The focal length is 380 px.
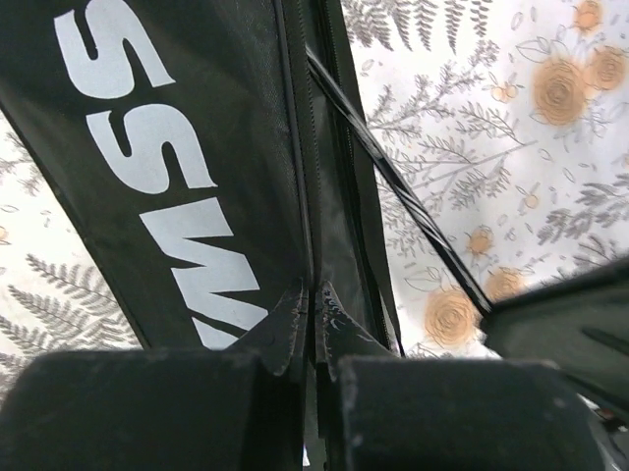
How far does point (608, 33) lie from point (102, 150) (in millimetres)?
337

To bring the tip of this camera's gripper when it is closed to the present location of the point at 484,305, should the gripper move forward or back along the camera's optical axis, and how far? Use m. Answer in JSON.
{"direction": "forward", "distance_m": 0.019}

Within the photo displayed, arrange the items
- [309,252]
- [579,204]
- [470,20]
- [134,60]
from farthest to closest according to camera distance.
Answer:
[579,204] > [470,20] > [134,60] > [309,252]

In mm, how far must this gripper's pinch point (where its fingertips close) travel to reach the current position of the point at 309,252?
18

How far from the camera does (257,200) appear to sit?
0.190 meters

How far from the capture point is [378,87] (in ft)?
0.781

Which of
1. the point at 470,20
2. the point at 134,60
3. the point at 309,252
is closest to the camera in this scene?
the point at 309,252

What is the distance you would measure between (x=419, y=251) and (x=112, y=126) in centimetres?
19.3

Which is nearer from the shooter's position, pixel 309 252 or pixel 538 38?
pixel 309 252

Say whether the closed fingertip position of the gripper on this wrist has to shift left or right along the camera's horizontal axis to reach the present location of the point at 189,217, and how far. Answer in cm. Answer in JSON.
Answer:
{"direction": "left", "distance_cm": 6.4}

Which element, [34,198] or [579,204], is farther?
[579,204]

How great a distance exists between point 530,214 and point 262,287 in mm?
193

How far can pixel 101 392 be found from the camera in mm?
31

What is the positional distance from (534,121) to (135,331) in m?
0.290

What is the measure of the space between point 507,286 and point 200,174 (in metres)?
0.216

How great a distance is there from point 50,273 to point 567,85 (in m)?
0.350

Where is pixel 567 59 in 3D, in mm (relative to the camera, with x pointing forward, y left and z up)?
(261, -173, 124)

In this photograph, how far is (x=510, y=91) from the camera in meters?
0.255

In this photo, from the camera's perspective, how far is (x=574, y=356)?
0.483 ft

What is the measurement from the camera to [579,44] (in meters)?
0.261

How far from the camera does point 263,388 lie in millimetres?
40

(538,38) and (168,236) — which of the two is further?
(538,38)

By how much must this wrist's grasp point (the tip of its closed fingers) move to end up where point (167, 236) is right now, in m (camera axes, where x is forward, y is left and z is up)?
(0.055, 0.077, 0.020)

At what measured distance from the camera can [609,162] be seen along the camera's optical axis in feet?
0.896

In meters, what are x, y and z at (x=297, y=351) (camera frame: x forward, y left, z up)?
(0.079, 0.004, -0.023)

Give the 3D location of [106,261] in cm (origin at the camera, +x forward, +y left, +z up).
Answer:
(21.6, 11.9, -1.3)

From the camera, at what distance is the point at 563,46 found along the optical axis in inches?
10.21
